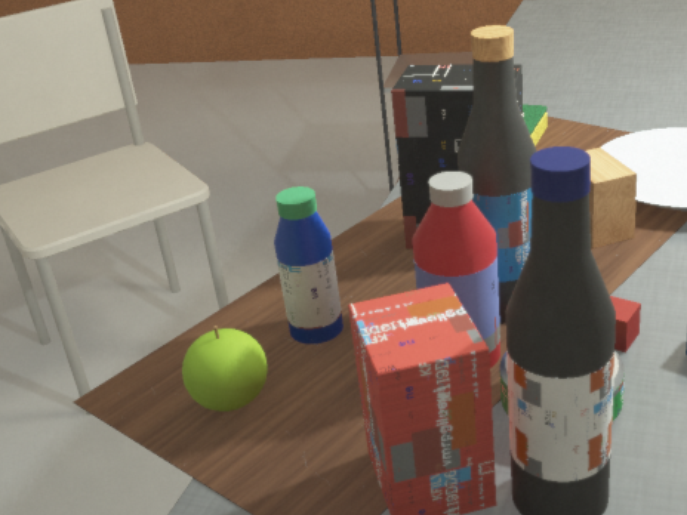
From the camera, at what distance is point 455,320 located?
0.535 meters

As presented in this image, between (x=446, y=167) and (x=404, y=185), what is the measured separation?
0.043m

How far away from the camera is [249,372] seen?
2.155ft

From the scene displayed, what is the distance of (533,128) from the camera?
3.307ft

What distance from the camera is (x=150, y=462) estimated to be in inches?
80.54

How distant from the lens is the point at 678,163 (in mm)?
940

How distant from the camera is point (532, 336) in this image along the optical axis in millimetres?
484

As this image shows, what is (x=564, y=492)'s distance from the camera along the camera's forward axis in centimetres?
53.0

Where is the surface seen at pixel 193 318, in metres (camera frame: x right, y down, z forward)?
(-0.410, 0.168, 2.536)

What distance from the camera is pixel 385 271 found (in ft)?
2.721

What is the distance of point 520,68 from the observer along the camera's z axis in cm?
79.4

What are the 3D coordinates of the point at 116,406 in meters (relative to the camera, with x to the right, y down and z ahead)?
(-0.172, 0.113, 0.705)

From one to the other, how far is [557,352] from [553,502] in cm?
10.9

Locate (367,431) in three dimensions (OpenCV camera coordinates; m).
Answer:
(0.016, 0.114, 0.600)
